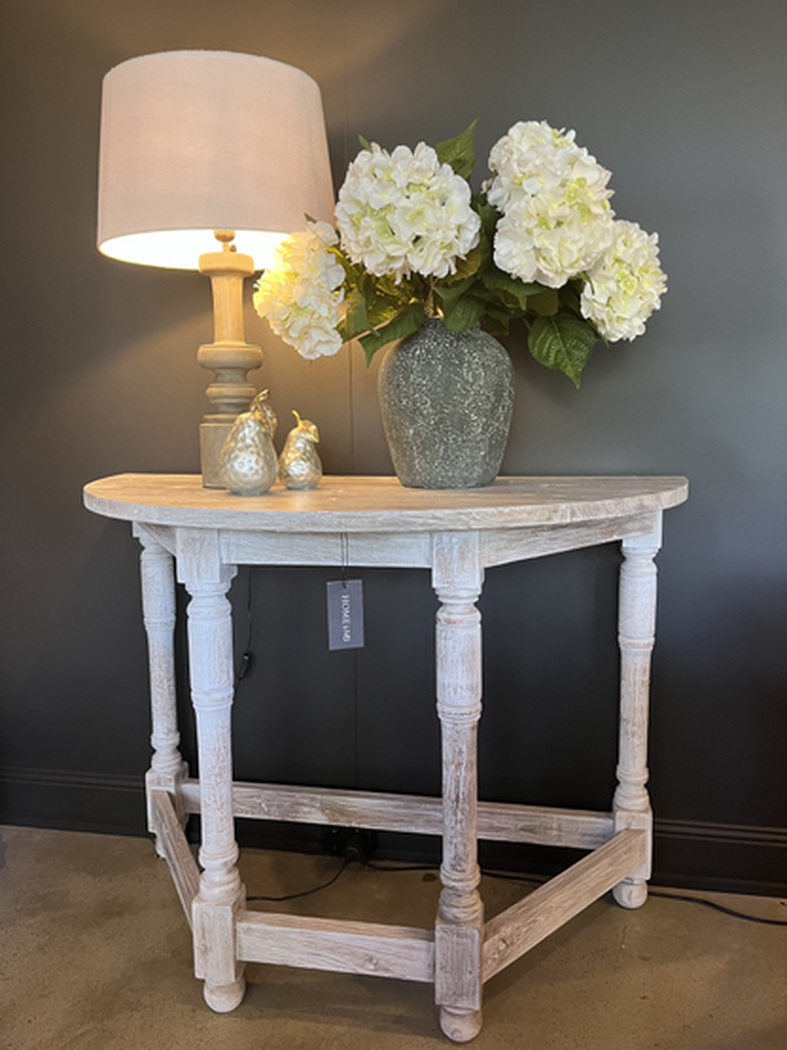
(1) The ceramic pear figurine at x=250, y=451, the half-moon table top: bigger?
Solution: The half-moon table top
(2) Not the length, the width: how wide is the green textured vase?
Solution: ~0.2 m
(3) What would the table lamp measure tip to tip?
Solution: ~0.7 m
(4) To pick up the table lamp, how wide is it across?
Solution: ~0.4 m
